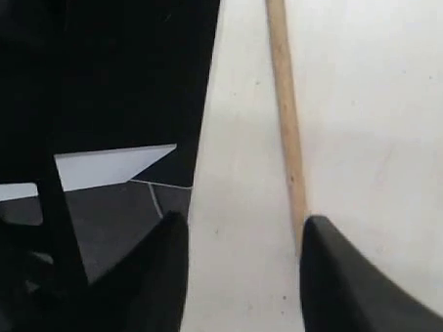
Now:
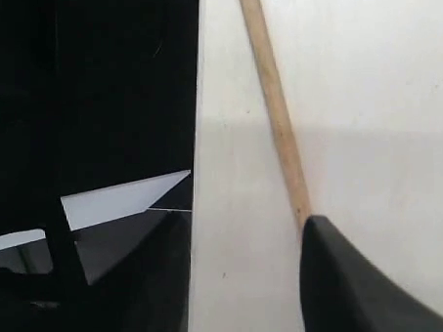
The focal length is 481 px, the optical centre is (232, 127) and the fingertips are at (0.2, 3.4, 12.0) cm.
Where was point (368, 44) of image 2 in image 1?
[374, 33]
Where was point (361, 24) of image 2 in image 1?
[370, 14]
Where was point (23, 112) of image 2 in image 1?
[30, 66]
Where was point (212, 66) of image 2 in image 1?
[229, 38]
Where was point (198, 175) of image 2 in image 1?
[201, 158]
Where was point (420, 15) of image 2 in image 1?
[425, 10]
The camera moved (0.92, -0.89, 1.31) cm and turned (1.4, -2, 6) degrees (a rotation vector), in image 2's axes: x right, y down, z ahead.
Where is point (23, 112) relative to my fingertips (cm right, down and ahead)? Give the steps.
In image 1: (30, 66)
Lens distortion: small
Without the rotation = (30, 66) rotated by (-1.4, 2, -6) degrees = (45, 99)
Shift in x = 45 - 23 = 22 px
Pixels from centre = 45 - 232 = -187 px
Depth = (focal length * move right - pixels from centre * move ahead) / shift = (481 * 0.92 - (-187) * 1.31) / 22 = (442.52 - (-244.97)) / 22 = 687.49 / 22 = 31.2 cm
Right of the camera = (x - centre x) * depth / focal length = (23 - 232) * 31.2 / 481 = -13.6 cm
Down from the camera = (y - centre y) * depth / focal length = (112 - 127) * 31.2 / 481 = -1.0 cm
From the fingertips = (right, down, depth) - fingertips = (-13.6, -1.0, 31.2) - (0.2, 3.4, 12.0) = (-13.8, -4.4, 19.2) cm
Between the fingers? no
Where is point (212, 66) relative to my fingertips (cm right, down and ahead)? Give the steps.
In image 1: (229, 38)
Lens distortion: small
Without the rotation = (229, 38) rotated by (-1.4, 2, -6) degrees = (237, 50)
Shift in x = 237 - 212 = 25 px
Pixels from centre = 237 - 232 = 5 px
Depth = (focal length * move right - pixels from centre * move ahead) / shift = (481 * 0.92 - 5 * 1.31) / 25 = (442.52 - 6.55) / 25 = 435.97 / 25 = 17.4 cm
Right of the camera = (x - centre x) * depth / focal length = (212 - 232) * 17.4 / 481 = -0.7 cm
Down from the camera = (y - centre y) * depth / focal length = (66 - 127) * 17.4 / 481 = -2.2 cm
From the fingertips = (right, down, depth) - fingertips = (-0.7, -2.2, 17.4) - (0.2, 3.4, 12.0) = (-0.9, -5.6, 5.4) cm
Between the fingers? no
